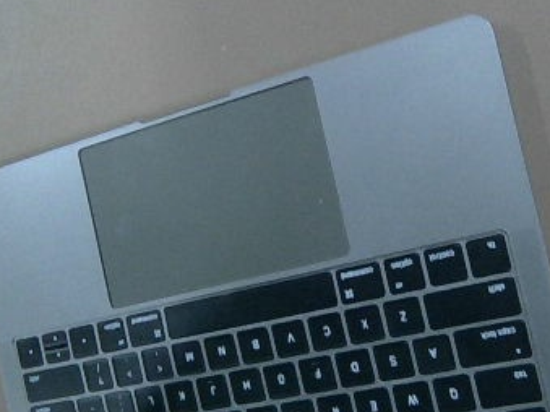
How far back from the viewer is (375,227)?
339 millimetres

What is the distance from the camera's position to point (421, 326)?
33.1cm

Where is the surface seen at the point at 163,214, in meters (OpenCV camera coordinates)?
(-0.056, 0.005, 0.389)

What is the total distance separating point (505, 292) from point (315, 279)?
88 mm

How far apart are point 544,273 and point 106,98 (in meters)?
0.240

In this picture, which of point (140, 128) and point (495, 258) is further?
point (140, 128)

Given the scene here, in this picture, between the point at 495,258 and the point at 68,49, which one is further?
the point at 68,49

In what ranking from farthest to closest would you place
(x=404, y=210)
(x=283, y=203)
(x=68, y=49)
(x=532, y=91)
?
1. (x=68, y=49)
2. (x=283, y=203)
3. (x=404, y=210)
4. (x=532, y=91)

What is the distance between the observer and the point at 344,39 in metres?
0.348

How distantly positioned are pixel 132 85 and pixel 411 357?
19.9 cm

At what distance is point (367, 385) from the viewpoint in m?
0.343

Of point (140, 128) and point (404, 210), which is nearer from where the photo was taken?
point (404, 210)

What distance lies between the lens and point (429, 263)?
1.078 feet

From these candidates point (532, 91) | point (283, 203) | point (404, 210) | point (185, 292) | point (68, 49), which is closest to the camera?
point (532, 91)

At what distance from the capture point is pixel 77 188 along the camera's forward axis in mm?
412

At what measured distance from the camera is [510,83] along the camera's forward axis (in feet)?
1.038

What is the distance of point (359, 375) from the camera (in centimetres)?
34.4

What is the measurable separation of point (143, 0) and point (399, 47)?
5.55 inches

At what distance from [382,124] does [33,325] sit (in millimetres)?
227

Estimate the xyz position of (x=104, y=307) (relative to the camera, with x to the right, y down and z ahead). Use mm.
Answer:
(-89, 54, 406)

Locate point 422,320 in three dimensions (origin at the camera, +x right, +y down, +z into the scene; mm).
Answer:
(66, 51, 330)

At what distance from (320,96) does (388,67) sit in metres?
0.035

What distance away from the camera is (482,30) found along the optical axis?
12.46 inches
